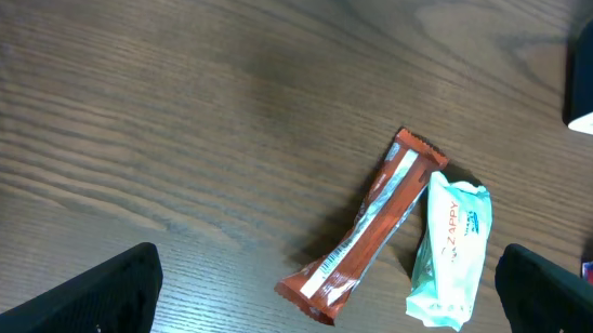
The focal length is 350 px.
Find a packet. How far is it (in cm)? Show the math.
Location: (447, 272)
Opposite edges: (420, 246), (484, 259)
Apparent size = √((484 - 420)² + (259 - 246)²) = 65 px
Physical size ≈ 5.0 cm
Distance = focal length × physical size / apparent size = 350 × 5.0 / 65 = 26.9 cm
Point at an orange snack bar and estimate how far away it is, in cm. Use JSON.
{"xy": [317, 289], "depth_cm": 25.4}
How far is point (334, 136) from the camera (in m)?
0.310
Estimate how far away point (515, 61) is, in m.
0.356
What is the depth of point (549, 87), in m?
0.359
